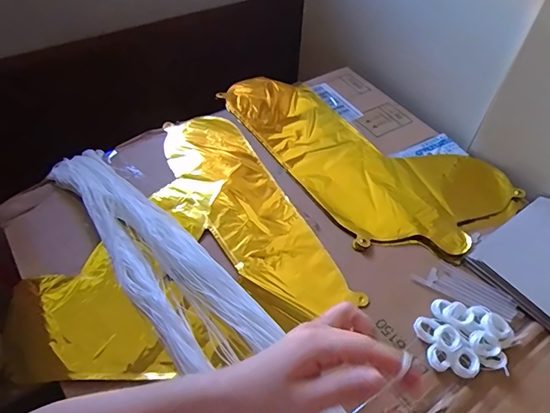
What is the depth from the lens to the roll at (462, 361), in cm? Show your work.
Opposite edges: (465, 346), (465, 378)
Real size across the view ≈ 3.0 cm
Size in pixels = 378 - 346 = 32 px
Focal length ≈ 430 px
Distance from the camera = focal length × real size / size in pixels = 430 × 3.0 / 32 = 40.3 cm
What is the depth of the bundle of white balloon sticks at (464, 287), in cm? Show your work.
Opposite edges: (413, 274), (512, 319)
Real size across the view ≈ 11.8 cm
Size in pixels = √((512 - 413)² + (319 - 274)²) = 109 px
Distance from the camera = focal length × real size / size in pixels = 430 × 11.8 / 109 = 46.6 cm
